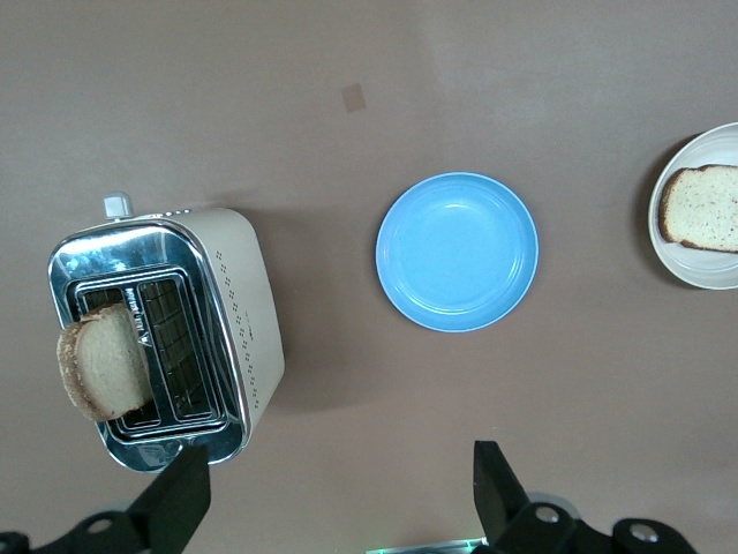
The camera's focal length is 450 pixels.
Turned upside down by a half turn, would the image show the toaster in its right half?
Answer:
yes
If the hand sits mid-frame, which side of it, left or right, has less room to spare because of the toaster?
Answer:
left
